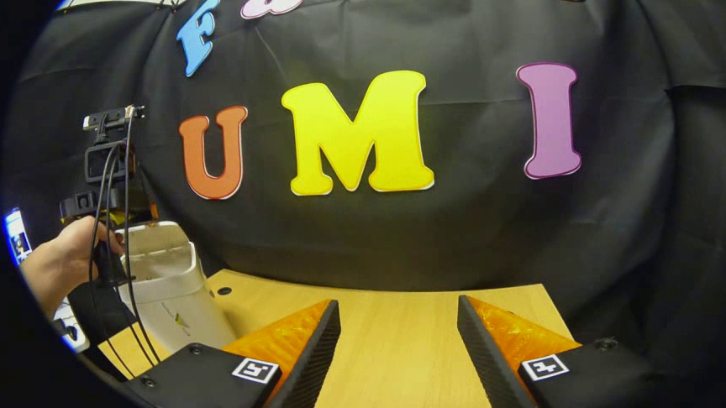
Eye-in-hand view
the spot at (532, 97) further than 100 centimetres from cam
(yes/no) Answer: no
Compute the depth of the spot at (406, 238) in camera coordinates. Answer: 66.4 centimetres, roughly.
What distance is the spot at (247, 70) from the camera at? Answer: Looks like 65.4 centimetres.
Of the spot at (515, 309) and the spot at (190, 278), which has the smaller depth? Answer: The spot at (190, 278) is closer to the camera.
Any idea how far the spot at (532, 97) is from the spot at (288, 154)? Answer: Around 62.4 centimetres.
